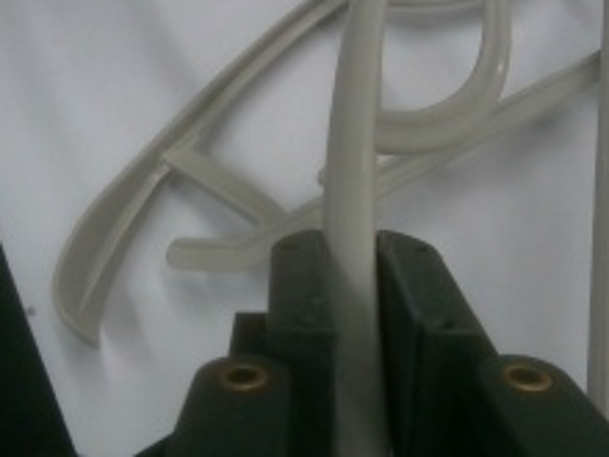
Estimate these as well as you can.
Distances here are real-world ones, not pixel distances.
the spot at pixel <303, 150> ↔ the spot at pixel <23, 300> distance: 11 cm
depth reading for the spot at pixel <145, 319>: 20 cm
the spot at pixel <145, 319> ↔ the spot at pixel <242, 123> distance: 8 cm
the spot at pixel <12, 433> depth estimate: 24 cm
